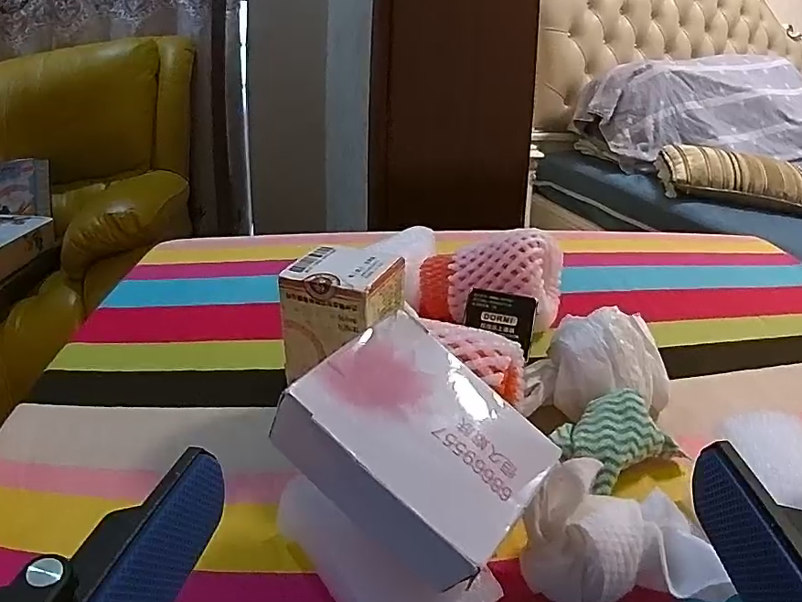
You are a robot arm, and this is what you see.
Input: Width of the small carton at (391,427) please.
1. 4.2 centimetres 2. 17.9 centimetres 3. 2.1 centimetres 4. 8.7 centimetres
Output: 4. 8.7 centimetres
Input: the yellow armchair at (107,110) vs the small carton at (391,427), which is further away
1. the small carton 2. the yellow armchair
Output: 2. the yellow armchair
